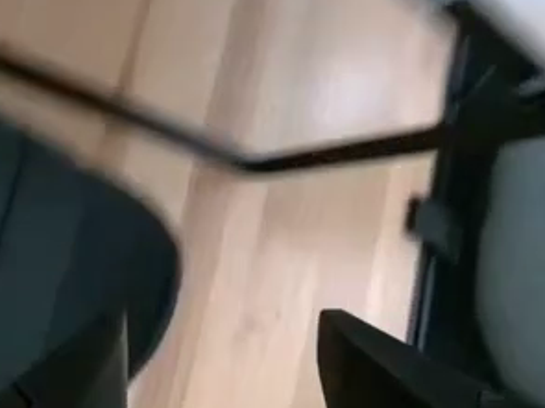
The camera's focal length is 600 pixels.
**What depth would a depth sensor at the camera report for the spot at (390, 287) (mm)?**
approximately 379 mm

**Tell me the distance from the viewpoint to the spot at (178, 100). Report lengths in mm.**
approximately 269 mm

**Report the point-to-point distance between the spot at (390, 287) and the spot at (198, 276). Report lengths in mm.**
approximately 151 mm

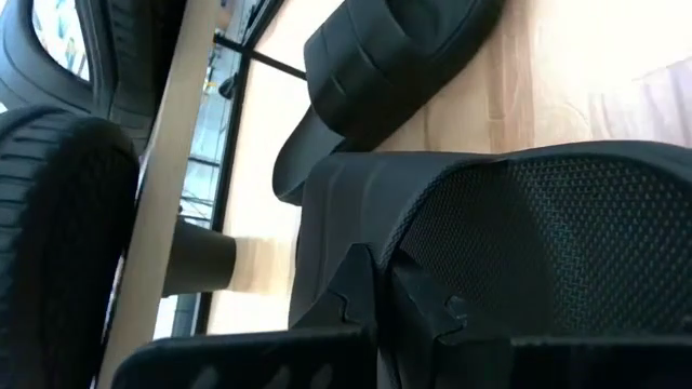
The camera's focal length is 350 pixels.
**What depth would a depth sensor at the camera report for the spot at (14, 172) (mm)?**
approximately 78 mm

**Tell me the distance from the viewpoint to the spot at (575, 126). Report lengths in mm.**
approximately 145 mm

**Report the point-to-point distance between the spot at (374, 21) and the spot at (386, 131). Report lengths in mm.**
approximately 70 mm

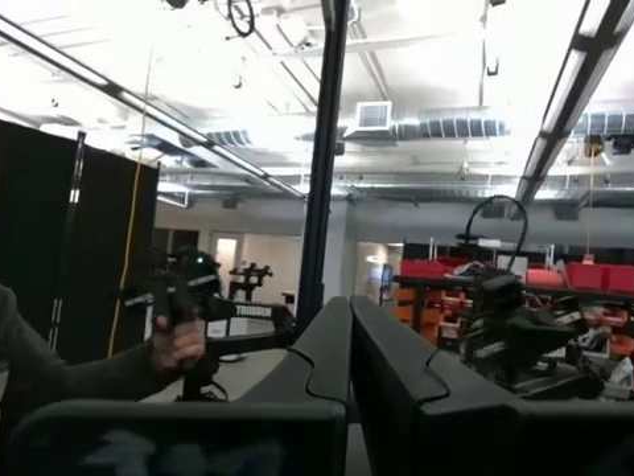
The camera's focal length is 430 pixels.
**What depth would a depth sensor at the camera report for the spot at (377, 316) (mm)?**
approximately 90 mm

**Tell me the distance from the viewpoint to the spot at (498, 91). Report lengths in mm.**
approximately 3362 mm

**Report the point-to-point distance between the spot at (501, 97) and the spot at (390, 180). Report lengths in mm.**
approximately 1553 mm

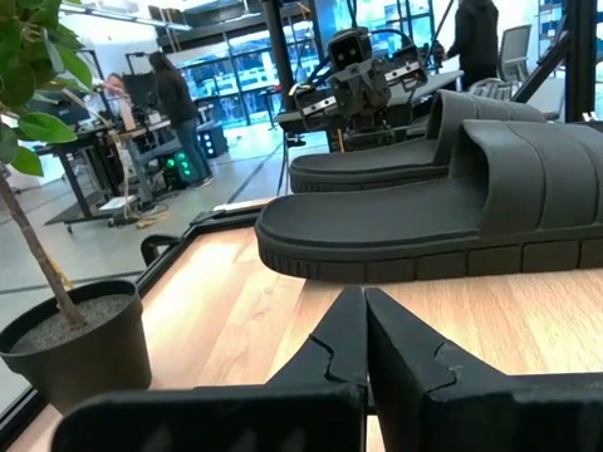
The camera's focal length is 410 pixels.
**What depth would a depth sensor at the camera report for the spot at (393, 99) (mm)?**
approximately 585 mm

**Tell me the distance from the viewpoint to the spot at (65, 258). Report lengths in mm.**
approximately 3418 mm

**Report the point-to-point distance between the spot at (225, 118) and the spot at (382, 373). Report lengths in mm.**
approximately 5570 mm

